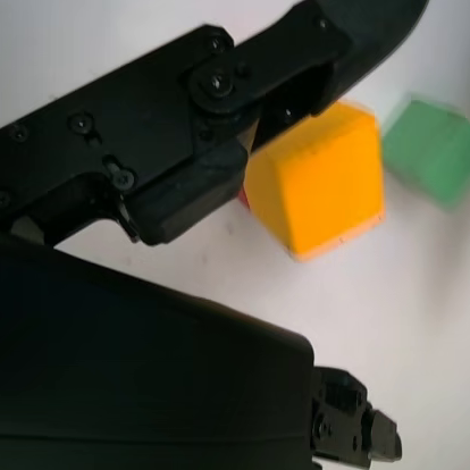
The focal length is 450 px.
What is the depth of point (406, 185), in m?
0.338
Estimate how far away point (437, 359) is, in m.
0.486
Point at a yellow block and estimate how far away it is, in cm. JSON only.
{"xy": [315, 190], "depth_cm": 17.2}
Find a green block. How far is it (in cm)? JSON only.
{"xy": [433, 148], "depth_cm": 26.6}
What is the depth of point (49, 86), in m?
0.198
